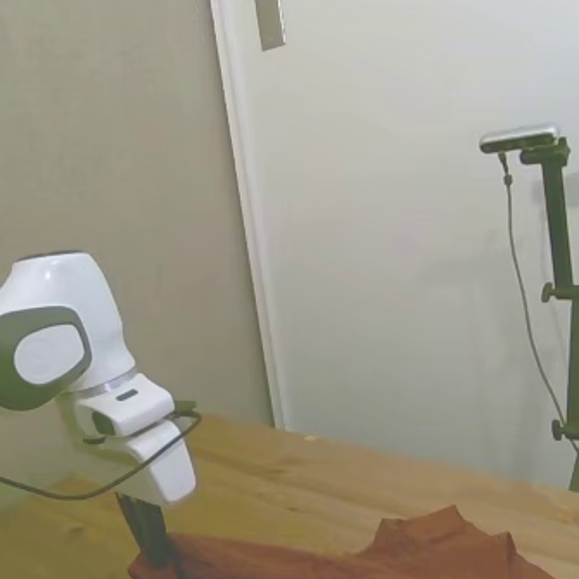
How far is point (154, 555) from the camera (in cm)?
73.0
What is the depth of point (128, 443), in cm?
63.0
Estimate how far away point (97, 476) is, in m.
0.73
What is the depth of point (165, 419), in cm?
65.8
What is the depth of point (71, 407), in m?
0.66
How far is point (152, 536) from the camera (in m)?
0.72
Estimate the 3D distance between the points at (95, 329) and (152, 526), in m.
0.23
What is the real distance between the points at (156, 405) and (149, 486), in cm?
7.9
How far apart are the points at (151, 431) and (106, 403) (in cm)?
5.1
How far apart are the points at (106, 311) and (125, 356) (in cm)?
5.0
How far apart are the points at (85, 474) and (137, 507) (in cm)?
8.8
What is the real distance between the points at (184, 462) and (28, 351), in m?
0.18
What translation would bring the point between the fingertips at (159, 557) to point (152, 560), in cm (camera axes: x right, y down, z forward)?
-0.5, -0.1, -1.4
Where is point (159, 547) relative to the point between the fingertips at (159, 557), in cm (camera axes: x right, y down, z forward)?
0.3, -1.5, -1.2
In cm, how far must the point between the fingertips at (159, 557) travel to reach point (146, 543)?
2.9
